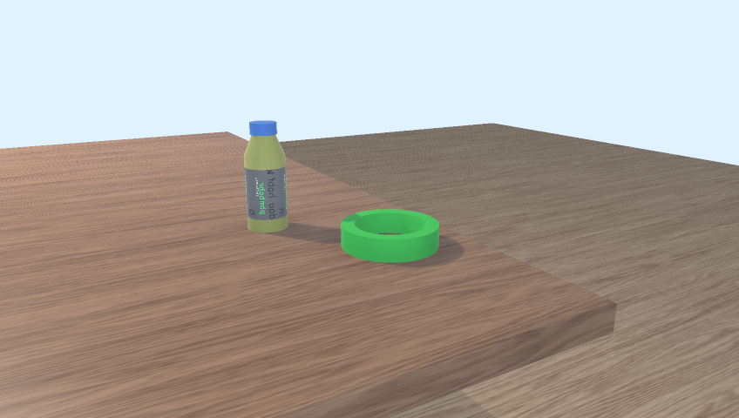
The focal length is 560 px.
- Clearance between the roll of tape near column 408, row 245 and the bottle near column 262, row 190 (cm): 7.8
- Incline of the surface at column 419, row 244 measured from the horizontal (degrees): 90
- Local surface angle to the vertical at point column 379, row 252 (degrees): 0
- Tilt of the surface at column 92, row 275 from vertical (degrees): 90
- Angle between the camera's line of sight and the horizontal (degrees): 16
